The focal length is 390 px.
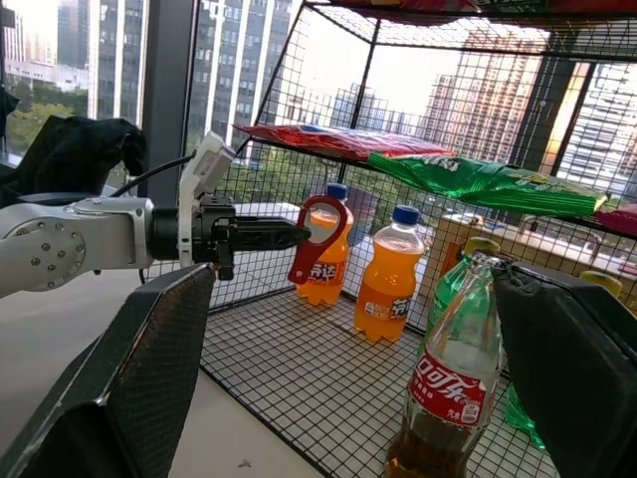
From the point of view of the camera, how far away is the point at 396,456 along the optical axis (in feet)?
0.91

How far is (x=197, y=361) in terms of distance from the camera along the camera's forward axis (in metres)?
0.09

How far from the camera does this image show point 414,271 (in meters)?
0.43

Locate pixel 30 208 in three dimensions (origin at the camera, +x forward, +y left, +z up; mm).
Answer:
(267, 197, 21)

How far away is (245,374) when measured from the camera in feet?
1.18

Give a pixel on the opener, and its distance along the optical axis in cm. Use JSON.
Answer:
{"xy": [317, 240], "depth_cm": 36.9}

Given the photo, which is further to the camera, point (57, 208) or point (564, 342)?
point (57, 208)

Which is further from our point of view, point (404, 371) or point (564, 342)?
point (404, 371)

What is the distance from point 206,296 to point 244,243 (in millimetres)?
239

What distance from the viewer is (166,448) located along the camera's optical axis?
7.2 centimetres

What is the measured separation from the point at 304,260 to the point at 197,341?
28.3 centimetres

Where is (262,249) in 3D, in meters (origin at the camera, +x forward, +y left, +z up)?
(0.349, 0.047, -0.010)

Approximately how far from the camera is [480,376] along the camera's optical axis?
24.6 cm

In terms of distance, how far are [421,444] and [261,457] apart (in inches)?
4.49

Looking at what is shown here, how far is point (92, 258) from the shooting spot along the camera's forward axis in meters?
0.29

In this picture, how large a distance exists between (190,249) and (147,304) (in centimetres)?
25.1

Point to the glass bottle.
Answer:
[453,382]

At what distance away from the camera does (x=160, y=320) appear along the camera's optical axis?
7.2 centimetres
